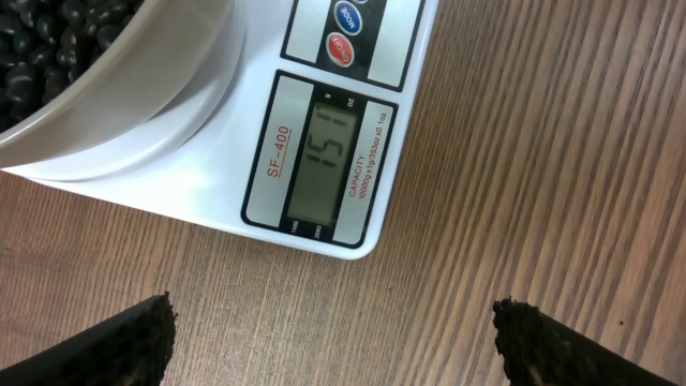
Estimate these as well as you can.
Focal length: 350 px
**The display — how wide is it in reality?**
around 19 millimeters

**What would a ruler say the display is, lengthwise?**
around 51 millimeters

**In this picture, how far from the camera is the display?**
around 154 millimeters

